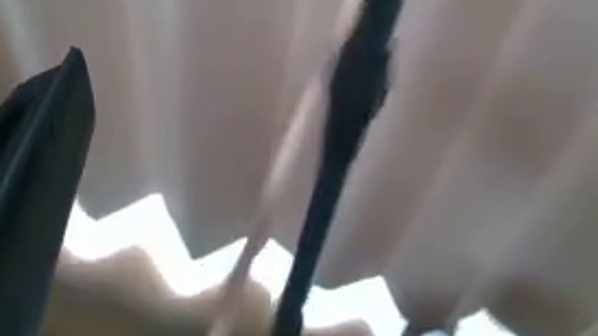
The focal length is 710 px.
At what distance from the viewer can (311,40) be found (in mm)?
717

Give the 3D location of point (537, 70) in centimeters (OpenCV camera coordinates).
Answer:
(23.2, -9.5, 68.4)

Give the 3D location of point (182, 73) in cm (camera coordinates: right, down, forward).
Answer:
(-13.4, -11.0, 81.5)

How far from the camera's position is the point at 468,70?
70.3 centimetres

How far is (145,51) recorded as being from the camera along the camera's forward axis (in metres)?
0.787

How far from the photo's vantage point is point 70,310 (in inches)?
40.94

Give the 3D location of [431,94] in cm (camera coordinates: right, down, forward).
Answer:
(13.8, -7.7, 74.0)

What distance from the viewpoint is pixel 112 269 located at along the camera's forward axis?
3.524 feet

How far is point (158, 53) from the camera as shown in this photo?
0.789m

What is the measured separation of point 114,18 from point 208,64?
0.114 metres

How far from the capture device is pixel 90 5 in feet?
2.369

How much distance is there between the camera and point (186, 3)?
27.96 inches

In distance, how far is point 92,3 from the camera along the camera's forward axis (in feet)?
2.356

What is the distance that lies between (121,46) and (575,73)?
47.4 centimetres
